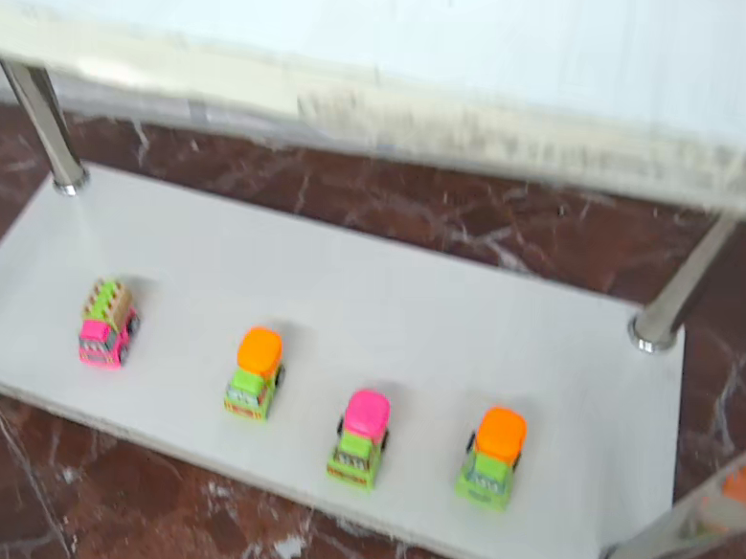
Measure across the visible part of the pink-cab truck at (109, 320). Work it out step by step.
Real size ≈ 5.6 cm
Opposite edges: (100, 365), (118, 279)
Size in the image = √((118 - 100)² + (365 - 279)²) = 88 px
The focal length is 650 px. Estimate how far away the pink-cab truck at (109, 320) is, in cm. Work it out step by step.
Distance = focal length · real size / size in the image = 650 · 5.6 / 88 = 41.4 cm
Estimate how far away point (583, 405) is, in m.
0.416
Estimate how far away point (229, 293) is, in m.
0.478
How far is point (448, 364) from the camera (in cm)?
43.7
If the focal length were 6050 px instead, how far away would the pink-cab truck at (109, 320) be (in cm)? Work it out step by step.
Distance = focal length · real size / size in the image = 6050 · 5.6 / 88 = 385.0 cm
